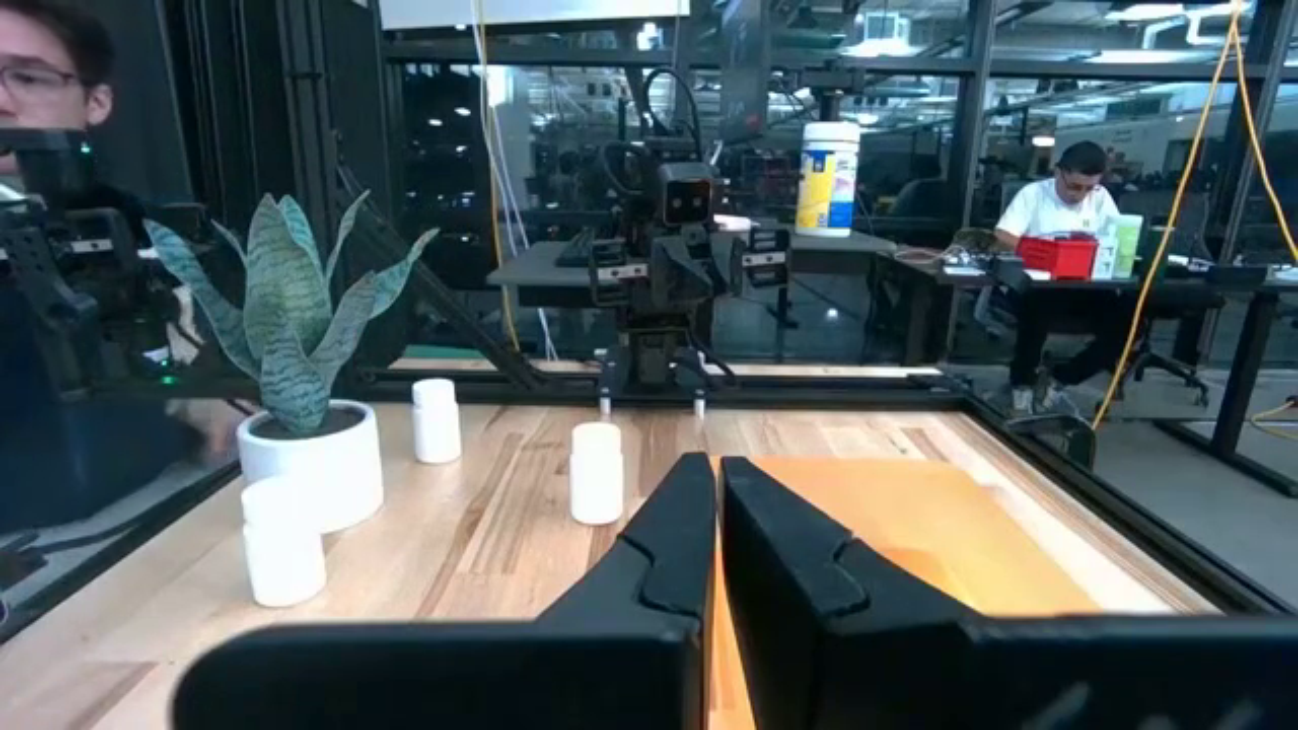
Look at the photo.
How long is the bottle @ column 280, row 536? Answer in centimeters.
about 8.1 centimetres

